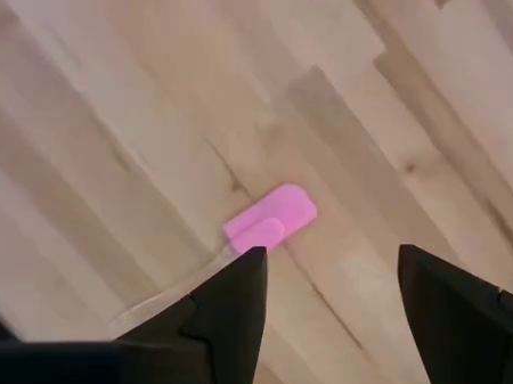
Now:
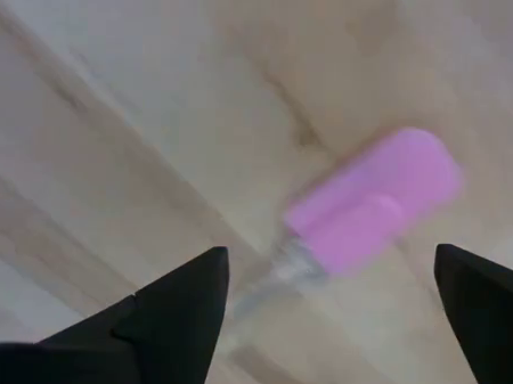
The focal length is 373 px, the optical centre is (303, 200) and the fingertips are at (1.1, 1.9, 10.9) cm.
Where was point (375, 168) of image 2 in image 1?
[271, 204]
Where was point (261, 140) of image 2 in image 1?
[213, 187]
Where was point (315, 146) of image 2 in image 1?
[241, 191]
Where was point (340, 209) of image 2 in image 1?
[253, 226]
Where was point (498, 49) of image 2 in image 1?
[333, 145]
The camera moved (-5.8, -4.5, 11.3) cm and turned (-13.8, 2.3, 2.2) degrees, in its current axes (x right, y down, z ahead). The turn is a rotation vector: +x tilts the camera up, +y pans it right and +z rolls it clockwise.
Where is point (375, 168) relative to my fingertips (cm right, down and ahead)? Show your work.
Same point in image 1: (271, 204)
Lens distortion: small
Corrected for the turn = (271, 204) rotated by (13.8, -2.3, -2.2) degrees = (253, 114)
Shift in x = 253 - 375 = -122 px
Pixels from centre = 253 - 303 = -50 px
Depth = (focal length * move right - pixels from centre * move ahead) / shift = (373 * (-5.8) - (-50) * 11.3) / (-122) = (-2163.4 - (-565)) / (-122) = -1598.4 / (-122) = 13.1 cm
Right of the camera = (x - centre x) * depth / focal length = (375 - 303) * 13.1 / 373 = 2.5 cm
Down from the camera = (y - centre y) * depth / focal length = (168 - 200) * 13.1 / 373 = -1.1 cm
Offset = (right, down, depth) - fingertips = (2.5, -1.1, 13.1) - (1.1, 1.9, 10.9) = (1.4, -3.0, 2.2) cm
Between the fingers? no
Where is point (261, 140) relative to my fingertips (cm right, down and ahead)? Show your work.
Same point in image 1: (213, 187)
Lens distortion: small
Corrected for the turn = (213, 187) rotated by (13.8, -2.3, -2.2) degrees = (191, 98)
Shift in x = 191 - 261 = -70 px
Pixels from centre = 191 - 303 = -112 px
Depth = (focal length * move right - pixels from centre * move ahead) / shift = (373 * (-5.8) - (-112) * 11.3) / (-70) = (-2163.4 - (-1265.6)) / (-70) = -897.8 / (-70) = 12.8 cm
Right of the camera = (x - centre x) * depth / focal length = (261 - 303) * 12.8 / 373 = -1.4 cm
Down from the camera = (y - centre y) * depth / focal length = (140 - 200) * 12.8 / 373 = -2.1 cm
Offset = (right, down, depth) - fingertips = (-1.4, -2.1, 12.8) - (1.1, 1.9, 10.9) = (-2.5, -4.0, 1.9) cm
Between the fingers? no
